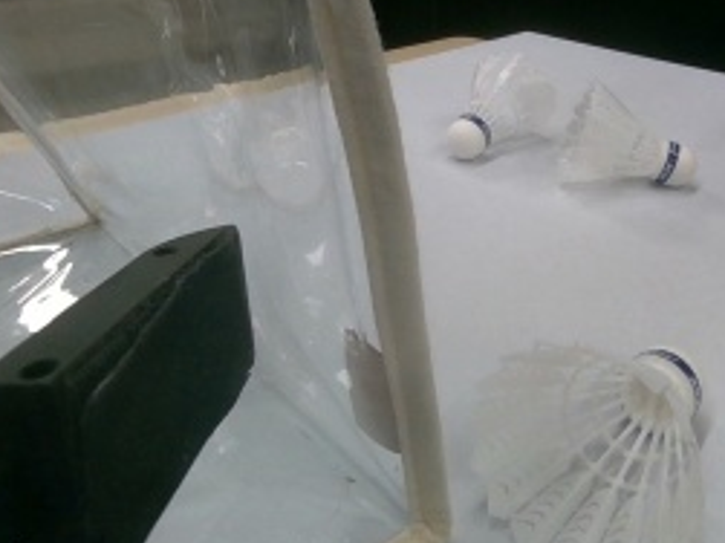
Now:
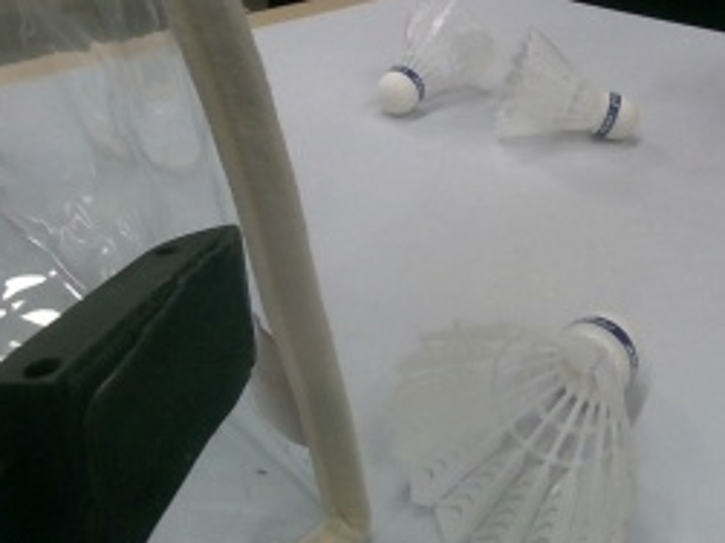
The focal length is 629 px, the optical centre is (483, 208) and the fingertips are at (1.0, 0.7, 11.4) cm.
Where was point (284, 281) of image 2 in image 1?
[396, 299]
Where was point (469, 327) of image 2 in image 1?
[547, 350]
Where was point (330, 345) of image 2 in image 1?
[428, 357]
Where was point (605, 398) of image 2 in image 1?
[670, 427]
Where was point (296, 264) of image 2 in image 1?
[407, 283]
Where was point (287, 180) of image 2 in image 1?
[408, 210]
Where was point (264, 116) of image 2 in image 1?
[393, 152]
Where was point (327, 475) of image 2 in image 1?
[416, 481]
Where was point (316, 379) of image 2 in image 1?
[413, 390]
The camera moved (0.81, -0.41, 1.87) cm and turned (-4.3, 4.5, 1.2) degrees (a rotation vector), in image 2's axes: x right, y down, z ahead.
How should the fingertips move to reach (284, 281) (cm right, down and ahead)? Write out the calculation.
Same point in image 1: (396, 299)
Lens distortion: small
Corrected for the turn = (396, 299) rotated by (4.3, -4.5, -1.2) degrees = (347, 254)
Parallax in x = 347 - 284 = 63 px
Pixels from centre = 347 - 483 = -136 px
Depth = (focal length * move right - pixels from centre * move ahead) / parallax = (629 * 0.81 - (-136) * 1.87) / 63 = (509.49 - (-254.32)) / 63 = 763.81 / 63 = 12.1 cm
Right of the camera = (x - centre x) * depth / focal length = (284 - 483) * 12.1 / 629 = -3.8 cm
Down from the camera = (y - centre y) * depth / focal length = (281 - 208) * 12.1 / 629 = 1.4 cm
From the fingertips = (right, down, depth) - fingertips = (-3.8, 1.4, 12.1) - (1.0, 0.7, 11.4) = (-4.8, 0.7, 0.7) cm
Would closing now pinch that exact spot? maybe
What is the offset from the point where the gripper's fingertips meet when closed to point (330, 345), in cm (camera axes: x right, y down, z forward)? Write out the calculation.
Same point in image 1: (428, 357)
Lens distortion: small
Corrected for the turn = (428, 357) rotated by (4.3, -4.5, -1.2) degrees = (382, 311)
Parallax in x = 382 - 330 = 52 px
Pixels from centre = 382 - 483 = -101 px
Depth = (focal length * move right - pixels from centre * move ahead) / parallax = (629 * 0.81 - (-101) * 1.87) / 52 = (509.49 - (-188.87)) / 52 = 698.36 / 52 = 13.4 cm
Right of the camera = (x - centre x) * depth / focal length = (330 - 483) * 13.4 / 629 = -3.3 cm
Down from the camera = (y - centre y) * depth / focal length = (345 - 208) * 13.4 / 629 = 2.9 cm
From the fingertips = (right, down, depth) - fingertips = (-3.3, 2.9, 13.4) - (1.0, 0.7, 11.4) = (-4.3, 2.2, 2.0) cm
Would closing now pinch that exact spot? no
